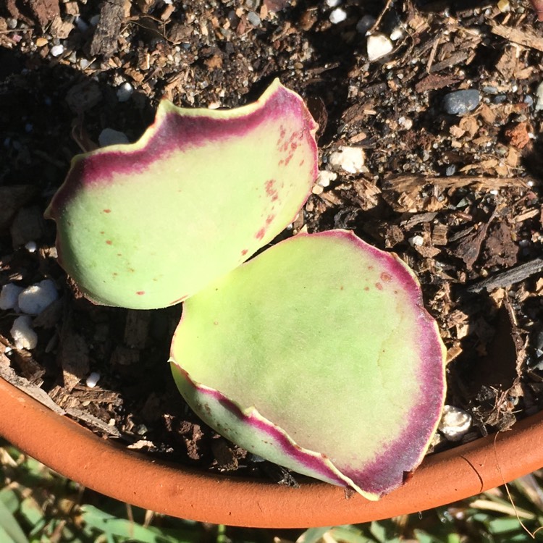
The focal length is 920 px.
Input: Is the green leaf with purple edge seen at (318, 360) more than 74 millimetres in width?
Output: no
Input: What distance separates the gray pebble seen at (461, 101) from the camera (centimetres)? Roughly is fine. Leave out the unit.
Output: 18
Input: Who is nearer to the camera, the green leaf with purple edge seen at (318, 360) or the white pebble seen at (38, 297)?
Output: green leaf with purple edge
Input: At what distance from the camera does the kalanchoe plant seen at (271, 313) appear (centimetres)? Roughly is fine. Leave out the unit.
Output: 16
